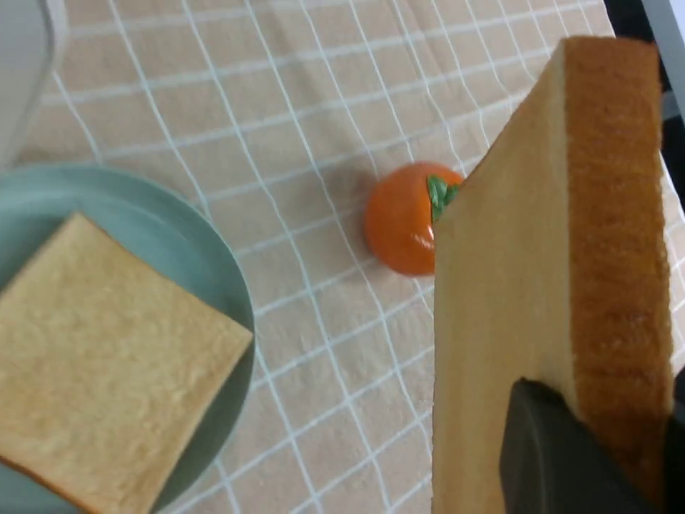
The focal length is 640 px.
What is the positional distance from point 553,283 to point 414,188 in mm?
323

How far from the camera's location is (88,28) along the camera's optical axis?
37.3cm

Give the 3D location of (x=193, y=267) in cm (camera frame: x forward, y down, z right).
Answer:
(35.8, 0.6, -8.4)

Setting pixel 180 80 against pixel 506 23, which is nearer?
pixel 180 80

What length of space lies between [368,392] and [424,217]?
0.437 feet

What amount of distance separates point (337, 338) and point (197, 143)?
0.160 m

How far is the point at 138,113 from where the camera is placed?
38.1 cm

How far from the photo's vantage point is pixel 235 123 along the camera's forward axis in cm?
42.6

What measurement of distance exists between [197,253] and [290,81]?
172mm

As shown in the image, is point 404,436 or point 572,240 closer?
point 572,240

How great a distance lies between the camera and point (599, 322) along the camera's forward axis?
7.9 centimetres

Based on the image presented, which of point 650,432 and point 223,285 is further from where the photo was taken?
point 223,285

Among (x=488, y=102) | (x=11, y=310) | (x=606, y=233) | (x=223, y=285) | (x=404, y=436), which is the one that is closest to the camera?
(x=606, y=233)

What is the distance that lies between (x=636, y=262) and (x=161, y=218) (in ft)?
1.004

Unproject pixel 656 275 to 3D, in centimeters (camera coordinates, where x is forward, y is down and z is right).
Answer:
(7.9, 0.2, 3.8)

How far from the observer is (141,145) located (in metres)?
0.377

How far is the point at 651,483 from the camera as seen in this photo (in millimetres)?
98

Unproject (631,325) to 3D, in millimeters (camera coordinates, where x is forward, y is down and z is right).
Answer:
(79, 8, 35)

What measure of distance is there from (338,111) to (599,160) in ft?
1.393

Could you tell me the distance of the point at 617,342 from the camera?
79 mm

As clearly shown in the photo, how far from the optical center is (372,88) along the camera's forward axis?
0.522m

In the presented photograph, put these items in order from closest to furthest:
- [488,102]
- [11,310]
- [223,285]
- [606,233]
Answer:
[606,233]
[11,310]
[223,285]
[488,102]

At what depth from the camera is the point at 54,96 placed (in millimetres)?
350
